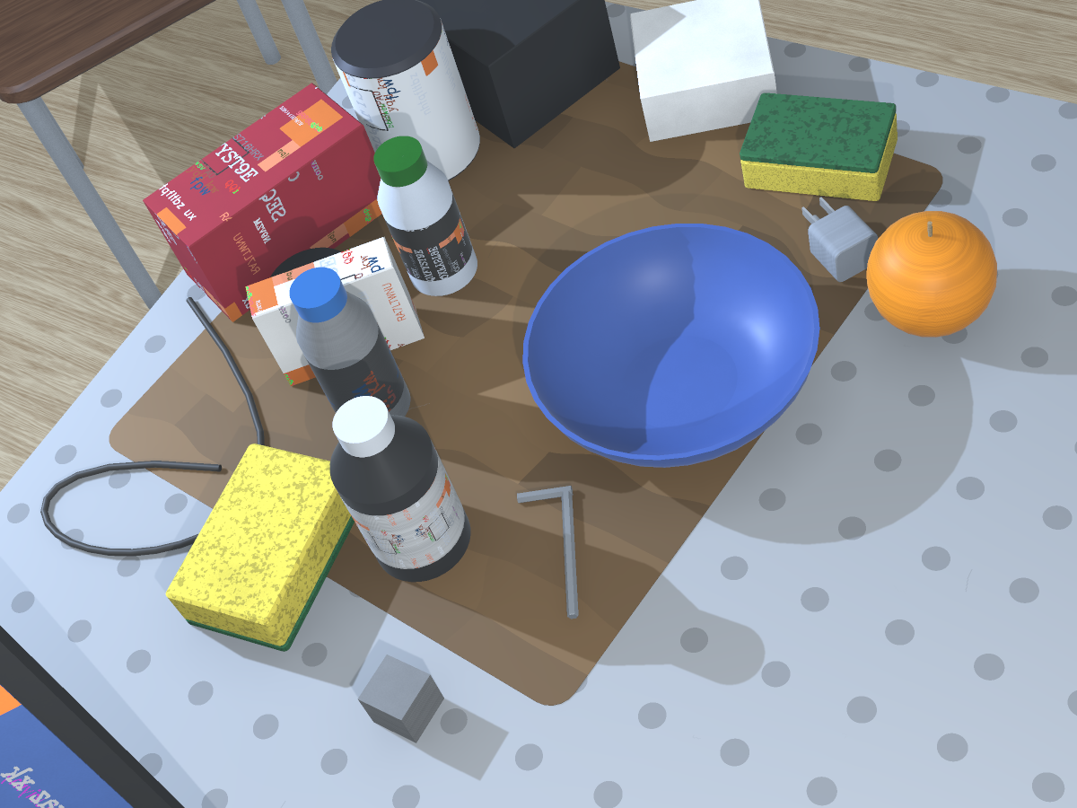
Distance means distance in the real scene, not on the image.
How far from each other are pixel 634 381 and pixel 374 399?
0.607 feet

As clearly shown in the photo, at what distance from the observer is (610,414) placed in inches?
36.91

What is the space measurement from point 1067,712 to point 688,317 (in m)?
0.323

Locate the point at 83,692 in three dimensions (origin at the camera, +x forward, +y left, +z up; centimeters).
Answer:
(90.9, 25.9, -16.5)

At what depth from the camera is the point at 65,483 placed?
999 millimetres

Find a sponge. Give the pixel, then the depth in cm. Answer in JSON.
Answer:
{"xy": [264, 549], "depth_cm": 89.7}

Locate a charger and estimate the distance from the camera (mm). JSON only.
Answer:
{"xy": [840, 241], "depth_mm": 949}

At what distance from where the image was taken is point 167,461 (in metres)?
0.990

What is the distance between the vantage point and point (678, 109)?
1.047m

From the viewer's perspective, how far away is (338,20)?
9.021 ft

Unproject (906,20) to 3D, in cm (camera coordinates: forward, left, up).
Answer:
(245.0, -56.6, 59.0)

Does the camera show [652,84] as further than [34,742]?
Yes

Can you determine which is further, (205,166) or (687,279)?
(205,166)

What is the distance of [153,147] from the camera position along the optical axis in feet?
8.717

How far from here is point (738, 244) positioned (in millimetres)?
945

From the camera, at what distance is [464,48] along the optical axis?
1.049 m

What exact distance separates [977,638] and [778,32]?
182.9 centimetres

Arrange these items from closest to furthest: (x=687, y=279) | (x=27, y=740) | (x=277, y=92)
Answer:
1. (x=27, y=740)
2. (x=687, y=279)
3. (x=277, y=92)

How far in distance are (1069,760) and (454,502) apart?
345 millimetres
